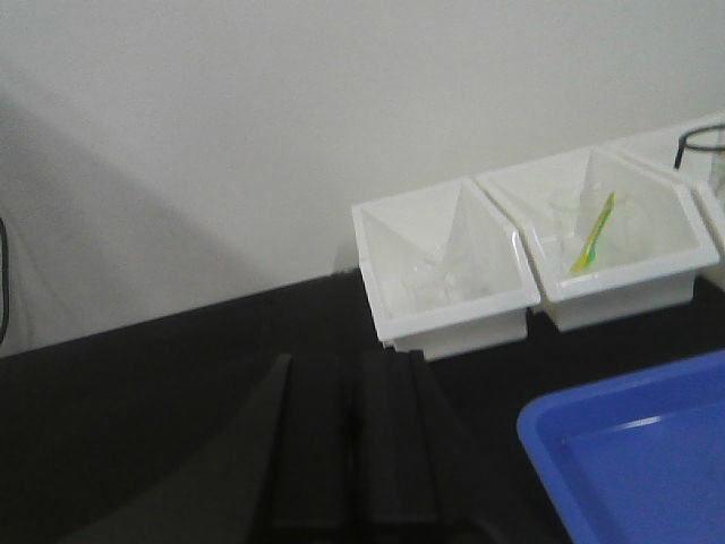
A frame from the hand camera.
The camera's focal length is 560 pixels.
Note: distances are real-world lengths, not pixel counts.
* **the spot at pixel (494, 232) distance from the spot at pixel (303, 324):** 26.9 centimetres
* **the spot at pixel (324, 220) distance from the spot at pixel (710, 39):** 54.7 centimetres
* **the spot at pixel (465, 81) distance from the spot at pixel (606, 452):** 47.6 centimetres
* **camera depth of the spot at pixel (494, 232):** 57.4 centimetres
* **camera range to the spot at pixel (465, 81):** 71.7 centimetres
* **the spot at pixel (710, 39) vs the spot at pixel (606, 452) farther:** the spot at pixel (710, 39)
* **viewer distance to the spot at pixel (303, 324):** 70.2 centimetres
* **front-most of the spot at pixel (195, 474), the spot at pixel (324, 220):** the spot at pixel (195, 474)
